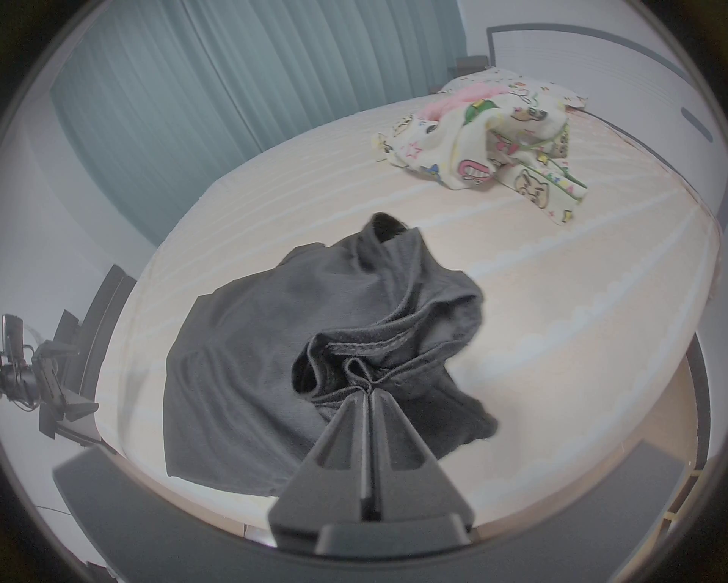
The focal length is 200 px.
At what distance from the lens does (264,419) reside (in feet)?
0.345

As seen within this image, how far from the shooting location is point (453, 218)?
0.631 ft

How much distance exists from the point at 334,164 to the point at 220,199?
0.507m

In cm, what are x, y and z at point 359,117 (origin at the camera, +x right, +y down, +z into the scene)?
(-2.1, -83.9, 75.0)

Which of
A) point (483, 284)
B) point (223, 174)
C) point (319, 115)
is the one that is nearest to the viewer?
point (483, 284)

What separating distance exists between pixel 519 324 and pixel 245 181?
84.3 centimetres

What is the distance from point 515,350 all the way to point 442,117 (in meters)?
0.255

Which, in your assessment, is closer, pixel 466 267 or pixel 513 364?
pixel 513 364

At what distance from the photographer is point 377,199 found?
0.822 ft

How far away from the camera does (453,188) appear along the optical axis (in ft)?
0.718

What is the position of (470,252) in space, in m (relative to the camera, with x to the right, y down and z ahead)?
(0.096, -0.036, 0.163)

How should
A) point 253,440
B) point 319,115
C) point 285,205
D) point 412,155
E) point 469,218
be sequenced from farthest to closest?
point 319,115, point 285,205, point 412,155, point 469,218, point 253,440

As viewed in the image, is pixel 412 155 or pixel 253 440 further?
pixel 412 155

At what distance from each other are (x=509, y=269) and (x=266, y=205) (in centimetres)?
42.2

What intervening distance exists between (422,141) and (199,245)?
0.503 m

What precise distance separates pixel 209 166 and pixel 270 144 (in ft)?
1.768

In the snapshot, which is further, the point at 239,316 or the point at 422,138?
the point at 422,138

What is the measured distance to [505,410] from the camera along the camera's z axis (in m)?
0.091

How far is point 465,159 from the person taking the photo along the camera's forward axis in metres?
0.179

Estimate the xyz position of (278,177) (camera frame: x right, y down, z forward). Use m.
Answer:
(-0.230, -0.311, 0.460)

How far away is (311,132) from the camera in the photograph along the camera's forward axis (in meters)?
0.834

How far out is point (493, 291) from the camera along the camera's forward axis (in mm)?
136

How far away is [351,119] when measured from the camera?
75.7 cm
